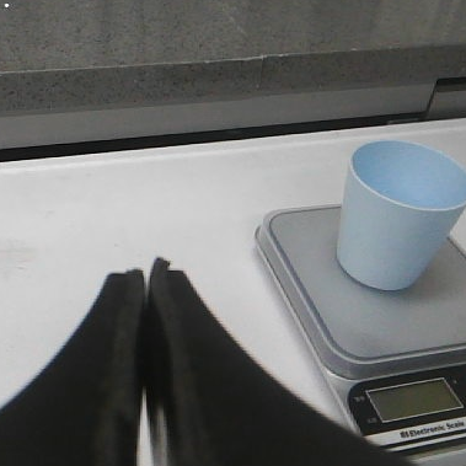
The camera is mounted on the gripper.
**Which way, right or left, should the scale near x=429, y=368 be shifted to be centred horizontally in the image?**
Left

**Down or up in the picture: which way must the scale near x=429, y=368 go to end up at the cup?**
Up

